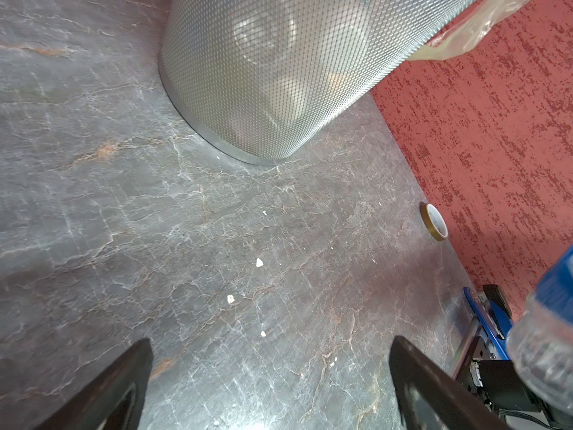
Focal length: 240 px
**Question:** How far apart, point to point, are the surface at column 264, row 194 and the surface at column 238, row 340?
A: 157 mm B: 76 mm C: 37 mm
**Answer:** A

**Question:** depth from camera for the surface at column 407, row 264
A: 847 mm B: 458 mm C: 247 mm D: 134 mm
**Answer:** B

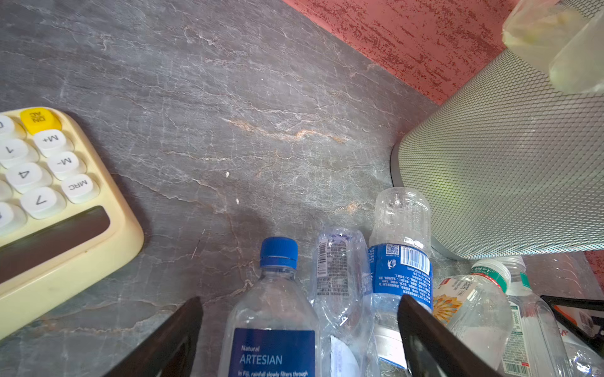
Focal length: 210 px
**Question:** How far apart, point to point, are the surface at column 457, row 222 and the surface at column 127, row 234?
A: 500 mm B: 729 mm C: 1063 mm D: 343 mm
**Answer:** D

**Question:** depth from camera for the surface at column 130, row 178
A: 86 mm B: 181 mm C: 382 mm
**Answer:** B

